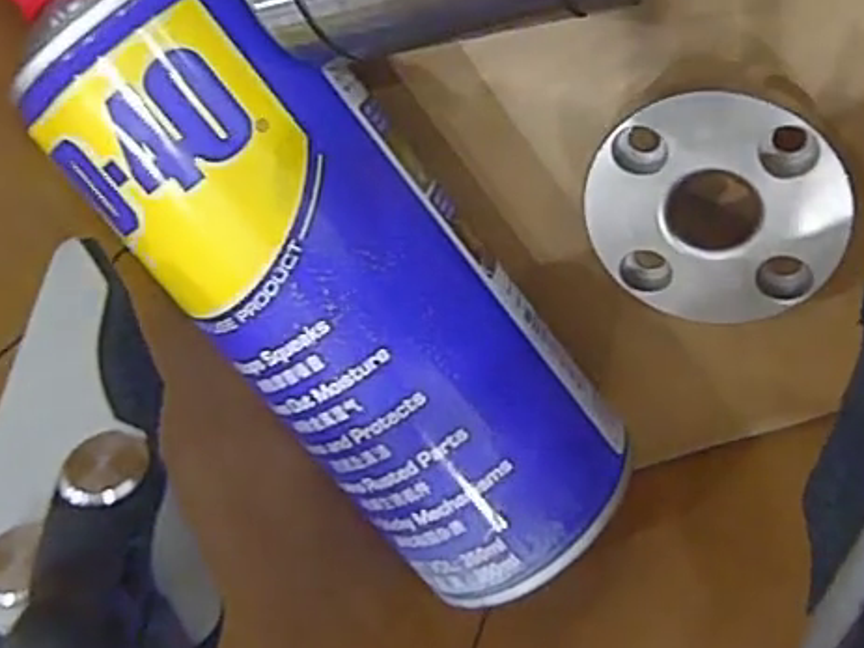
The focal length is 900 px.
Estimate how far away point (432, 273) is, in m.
0.191
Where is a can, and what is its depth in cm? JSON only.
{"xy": [269, 195], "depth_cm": 17.6}
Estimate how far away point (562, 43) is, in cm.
20.1
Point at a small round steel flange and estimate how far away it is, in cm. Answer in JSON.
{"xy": [717, 200], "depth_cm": 19.7}
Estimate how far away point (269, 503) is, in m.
0.211
